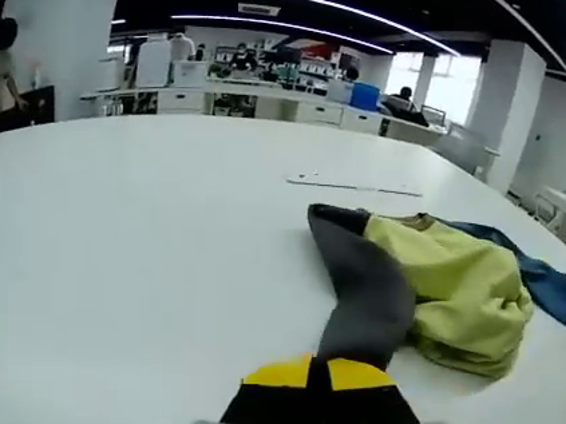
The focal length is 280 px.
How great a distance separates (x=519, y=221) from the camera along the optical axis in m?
0.54

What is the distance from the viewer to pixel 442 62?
5.06m

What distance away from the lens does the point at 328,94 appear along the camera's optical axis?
115.82 inches

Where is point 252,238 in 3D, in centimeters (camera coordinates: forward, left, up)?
(31.9, 3.5, -3.0)

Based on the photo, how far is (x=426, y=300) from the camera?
22.9 centimetres

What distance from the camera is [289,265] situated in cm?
28.3

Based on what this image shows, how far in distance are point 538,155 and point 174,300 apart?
18.281ft

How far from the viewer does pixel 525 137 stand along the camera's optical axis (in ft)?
10.62

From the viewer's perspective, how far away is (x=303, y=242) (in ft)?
1.06

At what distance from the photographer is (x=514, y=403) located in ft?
0.44

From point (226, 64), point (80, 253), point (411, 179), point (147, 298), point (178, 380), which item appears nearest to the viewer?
point (178, 380)

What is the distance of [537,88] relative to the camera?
2838 mm

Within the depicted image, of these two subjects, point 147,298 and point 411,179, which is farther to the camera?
point 411,179

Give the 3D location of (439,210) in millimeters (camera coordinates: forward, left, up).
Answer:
(488, -301, 8)

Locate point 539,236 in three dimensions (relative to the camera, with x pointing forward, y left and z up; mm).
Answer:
(486, -635, -42)

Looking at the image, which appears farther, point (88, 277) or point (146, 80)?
point (146, 80)

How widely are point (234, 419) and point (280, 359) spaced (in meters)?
0.13

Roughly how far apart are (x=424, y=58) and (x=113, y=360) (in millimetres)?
7245

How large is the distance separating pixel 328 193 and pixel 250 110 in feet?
15.01

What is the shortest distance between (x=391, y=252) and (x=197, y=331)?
19.9 centimetres

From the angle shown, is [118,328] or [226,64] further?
[226,64]

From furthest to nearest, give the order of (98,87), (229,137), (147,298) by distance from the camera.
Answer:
(98,87)
(229,137)
(147,298)

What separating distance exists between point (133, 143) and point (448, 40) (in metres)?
6.33
